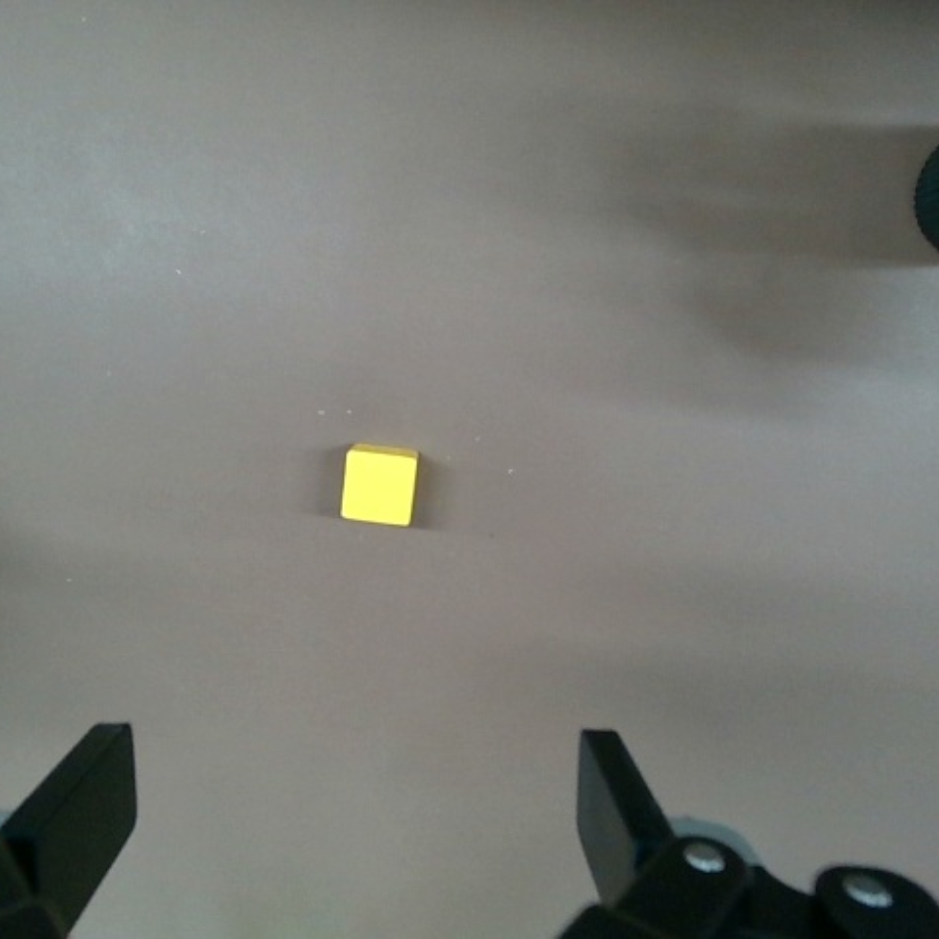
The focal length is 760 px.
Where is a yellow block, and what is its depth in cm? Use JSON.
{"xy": [380, 474], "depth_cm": 53.9}
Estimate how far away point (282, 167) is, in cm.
55.8
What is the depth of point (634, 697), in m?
0.609
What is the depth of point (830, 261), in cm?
55.3
